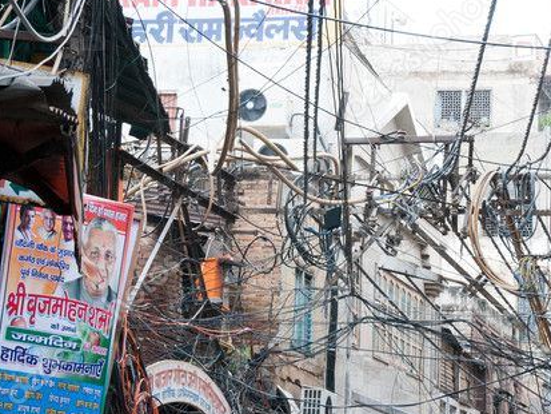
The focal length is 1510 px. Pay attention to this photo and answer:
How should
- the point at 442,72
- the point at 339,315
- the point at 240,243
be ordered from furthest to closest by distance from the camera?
the point at 442,72 > the point at 339,315 > the point at 240,243

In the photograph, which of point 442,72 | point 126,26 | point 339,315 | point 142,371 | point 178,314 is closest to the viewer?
point 126,26

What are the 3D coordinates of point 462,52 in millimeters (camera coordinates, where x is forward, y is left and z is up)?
(52800, -6571, 5416)

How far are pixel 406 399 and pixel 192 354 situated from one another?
19095 mm

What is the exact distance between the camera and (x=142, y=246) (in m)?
23.5

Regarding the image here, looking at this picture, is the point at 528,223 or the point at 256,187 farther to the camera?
the point at 256,187

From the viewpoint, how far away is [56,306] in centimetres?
1157

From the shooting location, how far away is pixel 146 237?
78.9 ft

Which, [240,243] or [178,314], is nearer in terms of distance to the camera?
[178,314]

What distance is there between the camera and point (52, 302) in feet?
37.9

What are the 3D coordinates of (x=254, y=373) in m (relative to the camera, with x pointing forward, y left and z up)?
(24.56, 0.34, -2.66)

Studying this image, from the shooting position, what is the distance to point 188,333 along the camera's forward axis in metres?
24.0

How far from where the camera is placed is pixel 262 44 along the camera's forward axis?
40.4m

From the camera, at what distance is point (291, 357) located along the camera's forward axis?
2990cm

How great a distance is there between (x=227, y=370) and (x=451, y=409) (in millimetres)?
24719

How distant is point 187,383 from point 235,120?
8012mm

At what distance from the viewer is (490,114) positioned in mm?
54829

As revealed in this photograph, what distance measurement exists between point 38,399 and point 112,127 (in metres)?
3.64

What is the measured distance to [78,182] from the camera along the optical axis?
27.4ft

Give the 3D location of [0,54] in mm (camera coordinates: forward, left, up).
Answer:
(15211, 2742, 1529)

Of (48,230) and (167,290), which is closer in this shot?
(48,230)

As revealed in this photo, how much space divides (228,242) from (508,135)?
30.7m

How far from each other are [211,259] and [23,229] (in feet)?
38.0
